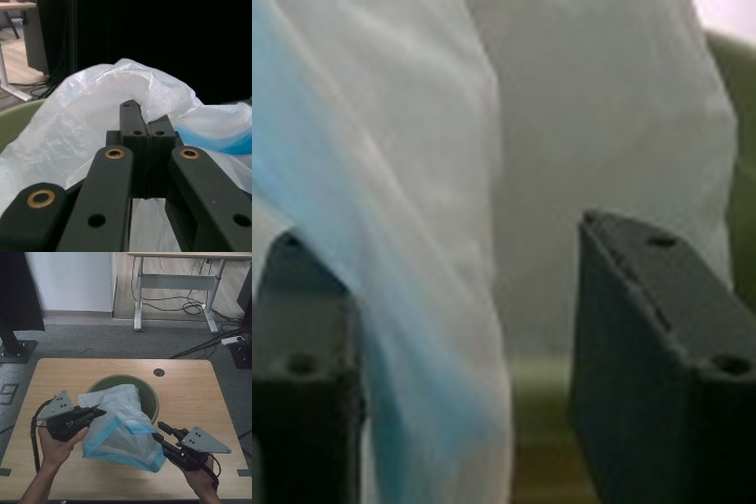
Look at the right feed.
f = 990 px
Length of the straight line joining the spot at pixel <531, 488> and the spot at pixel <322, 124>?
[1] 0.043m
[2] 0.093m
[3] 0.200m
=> 2
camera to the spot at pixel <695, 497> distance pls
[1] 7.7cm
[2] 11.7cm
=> 1
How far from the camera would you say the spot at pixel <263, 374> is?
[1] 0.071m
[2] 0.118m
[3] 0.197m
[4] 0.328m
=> 1
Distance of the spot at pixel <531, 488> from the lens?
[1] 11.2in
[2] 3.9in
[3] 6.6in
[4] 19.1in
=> 3
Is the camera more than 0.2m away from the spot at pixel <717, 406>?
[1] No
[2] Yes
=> 1
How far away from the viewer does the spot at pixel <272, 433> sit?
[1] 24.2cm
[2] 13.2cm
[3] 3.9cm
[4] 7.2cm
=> 4
